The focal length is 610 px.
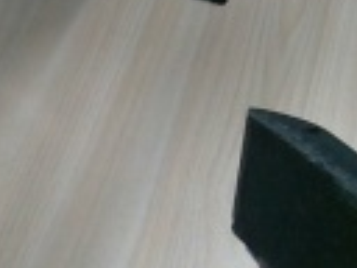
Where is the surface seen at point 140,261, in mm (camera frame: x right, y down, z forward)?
(-15, 49, 238)

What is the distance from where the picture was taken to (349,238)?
83 mm

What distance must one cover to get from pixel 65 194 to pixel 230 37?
12.5 cm

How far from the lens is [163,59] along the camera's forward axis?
0.982 ft

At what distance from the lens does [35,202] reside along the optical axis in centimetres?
23.9

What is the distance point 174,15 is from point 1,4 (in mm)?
89

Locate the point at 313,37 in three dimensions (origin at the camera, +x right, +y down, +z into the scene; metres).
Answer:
(0.065, -0.049, 0.333)

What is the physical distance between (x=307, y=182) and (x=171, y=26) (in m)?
0.231

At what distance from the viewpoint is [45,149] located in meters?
0.254

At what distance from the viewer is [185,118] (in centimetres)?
28.3

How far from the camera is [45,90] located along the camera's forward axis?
0.272m

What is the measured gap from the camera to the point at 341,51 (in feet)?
1.090

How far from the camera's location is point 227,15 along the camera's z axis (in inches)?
12.94

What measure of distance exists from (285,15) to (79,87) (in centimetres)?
12.3

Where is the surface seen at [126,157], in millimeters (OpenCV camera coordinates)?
(-23, 10, 263)

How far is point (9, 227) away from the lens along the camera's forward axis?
0.756ft
